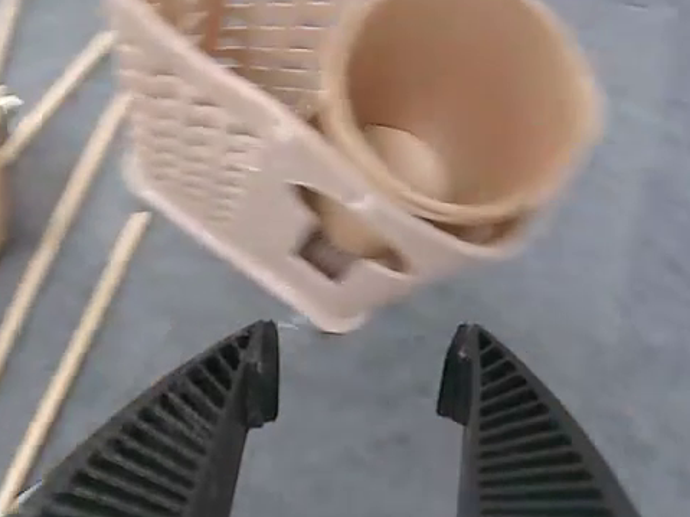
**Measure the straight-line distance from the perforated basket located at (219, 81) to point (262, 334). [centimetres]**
around 7.9 cm

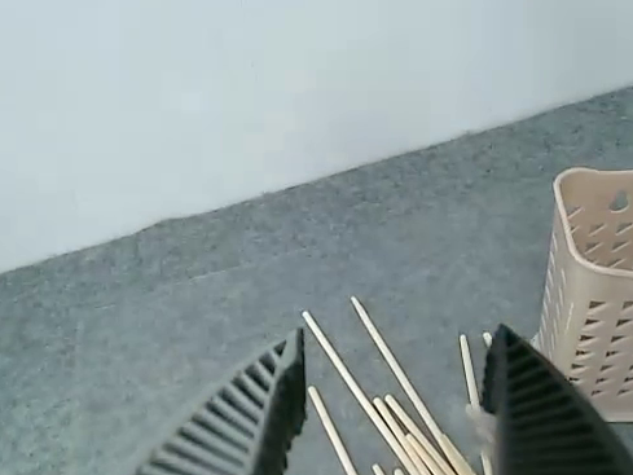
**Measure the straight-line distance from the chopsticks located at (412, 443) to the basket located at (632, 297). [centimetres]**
around 17.8 cm

